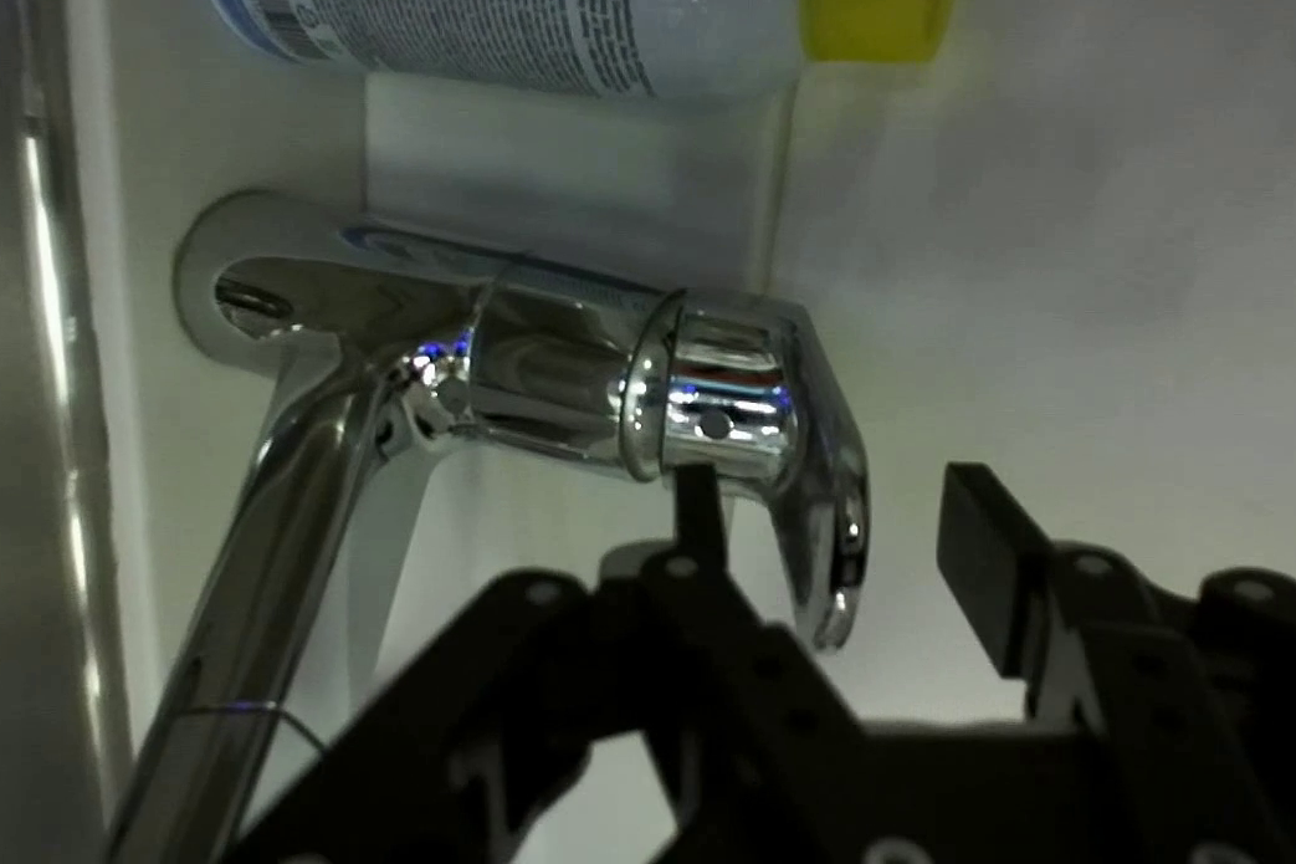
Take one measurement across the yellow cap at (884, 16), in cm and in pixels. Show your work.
True span ≈ 3.6 cm
Opposite edges: (799, 16), (949, 16)
Span in the image = 949 − 799 = 150 px
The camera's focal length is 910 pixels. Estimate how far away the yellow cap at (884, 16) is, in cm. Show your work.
Distance = focal length × true span / span in the image = 910 × 3.6 / 150 = 21.8 cm
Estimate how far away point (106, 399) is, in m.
0.28
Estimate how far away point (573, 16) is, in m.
0.21
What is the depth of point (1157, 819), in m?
0.07
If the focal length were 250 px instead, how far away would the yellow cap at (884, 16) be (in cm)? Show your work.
Distance = focal length × true span / span in the image = 250 × 3.6 / 150 = 6.0 cm
